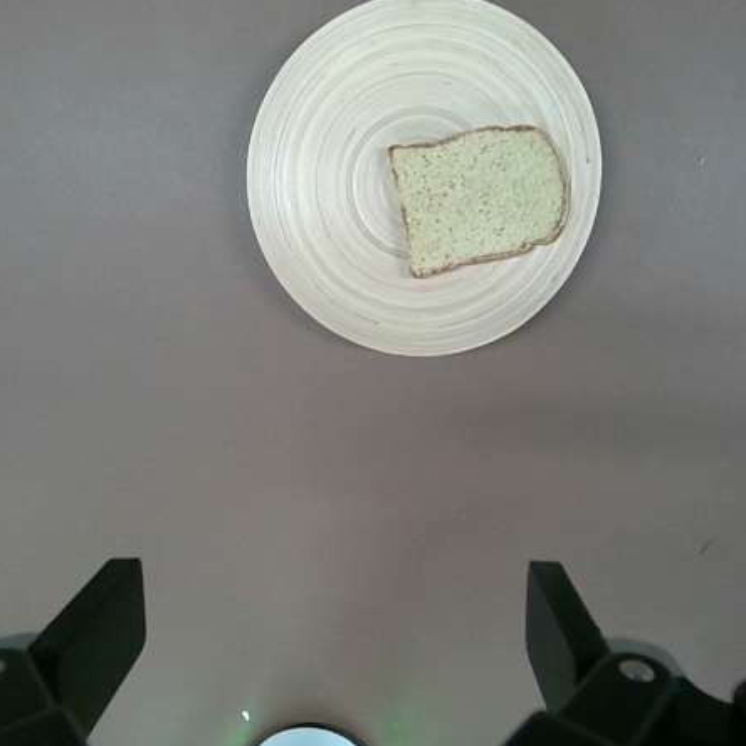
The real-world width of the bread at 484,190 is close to 143 mm.
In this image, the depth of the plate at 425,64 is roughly 553 mm.
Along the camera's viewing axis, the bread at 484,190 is 558 mm out.
